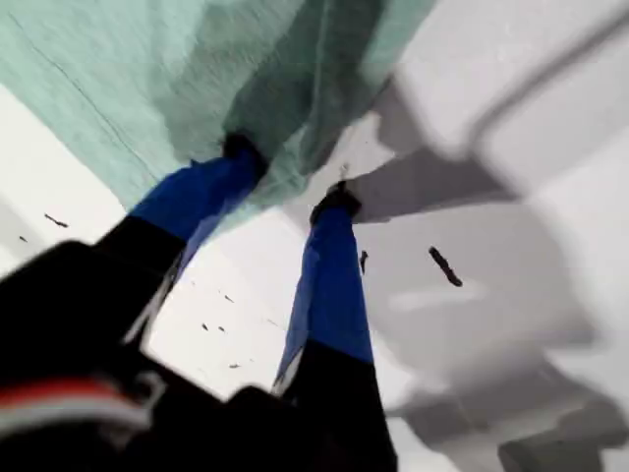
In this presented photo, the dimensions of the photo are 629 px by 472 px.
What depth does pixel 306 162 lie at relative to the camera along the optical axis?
0.144 metres

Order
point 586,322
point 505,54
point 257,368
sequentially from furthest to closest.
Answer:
point 257,368
point 586,322
point 505,54

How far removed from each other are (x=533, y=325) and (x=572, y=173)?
59 millimetres

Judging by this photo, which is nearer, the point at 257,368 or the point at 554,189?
the point at 554,189

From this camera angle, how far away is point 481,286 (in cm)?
15.4

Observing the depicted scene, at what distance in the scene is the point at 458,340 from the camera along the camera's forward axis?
0.175 meters

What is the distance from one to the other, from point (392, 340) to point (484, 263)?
0.055 meters

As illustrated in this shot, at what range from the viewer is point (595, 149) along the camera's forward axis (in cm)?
11.2

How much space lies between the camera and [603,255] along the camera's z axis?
5.12 inches

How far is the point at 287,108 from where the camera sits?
13.5 cm

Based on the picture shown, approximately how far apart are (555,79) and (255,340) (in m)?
0.164

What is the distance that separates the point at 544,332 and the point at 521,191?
5.7 cm

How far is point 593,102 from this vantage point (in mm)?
107

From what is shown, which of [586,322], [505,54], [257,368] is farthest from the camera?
[257,368]

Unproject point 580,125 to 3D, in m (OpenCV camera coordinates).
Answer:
(0.061, -0.025, 0.110)

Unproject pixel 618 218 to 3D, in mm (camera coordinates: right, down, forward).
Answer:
(77, -4, 122)

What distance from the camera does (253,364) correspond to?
238mm

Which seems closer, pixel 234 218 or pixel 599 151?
pixel 599 151

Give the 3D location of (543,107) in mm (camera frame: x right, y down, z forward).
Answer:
(53, -29, 110)

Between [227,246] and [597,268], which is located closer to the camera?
[597,268]

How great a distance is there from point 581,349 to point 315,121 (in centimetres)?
11.2

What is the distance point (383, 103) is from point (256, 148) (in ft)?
0.142

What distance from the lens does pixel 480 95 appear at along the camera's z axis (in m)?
0.113
